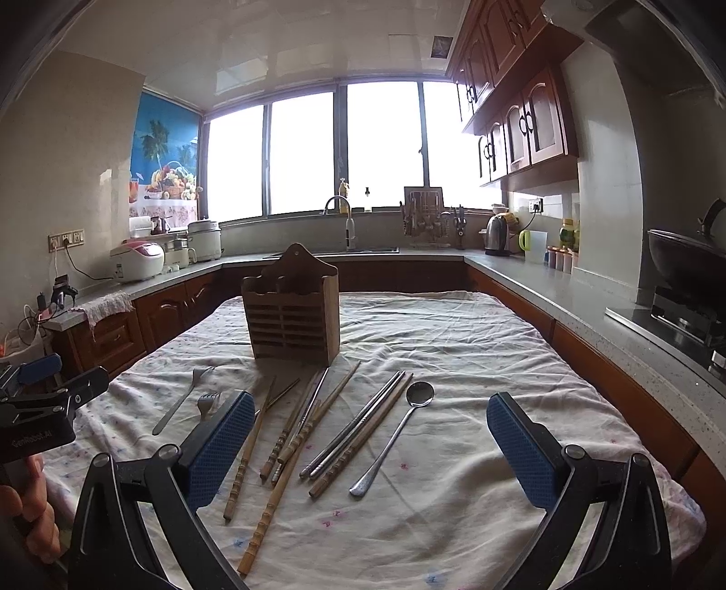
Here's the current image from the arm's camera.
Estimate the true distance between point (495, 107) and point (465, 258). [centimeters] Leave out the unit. 93
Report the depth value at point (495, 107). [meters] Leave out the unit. 1.14
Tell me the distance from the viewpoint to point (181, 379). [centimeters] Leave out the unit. 37
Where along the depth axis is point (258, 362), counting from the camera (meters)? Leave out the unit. 0.43
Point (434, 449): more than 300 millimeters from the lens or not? nope
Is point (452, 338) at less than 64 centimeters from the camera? yep
